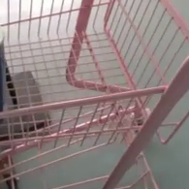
> Which is closer to the camera if you compare the surface at (173, 88) and the surface at (171, 158)?
The surface at (173, 88)
> The surface at (169, 157) — depth (meters)?
About 1.31 m
> Give the depth of the surface at (176, 187) relative to the camera. Answer in meters.
About 1.24 m
> Tell me how far into the scene the surface at (123, 166) sits, measured from the camera. Answer in meters.
About 0.65 m
> what depth is the surface at (182, 135) at
Answer in meters.
About 1.36 m
> how far apart the surface at (123, 166) and the surface at (171, 158)
Answer in meters.
About 0.71 m
> How distant is the surface at (173, 88) from the surface at (169, 157) (meters)?
About 0.90 m
> Between the surface at (182, 135) and the surface at (176, 187), what's the distance (meters)?
About 0.23 m
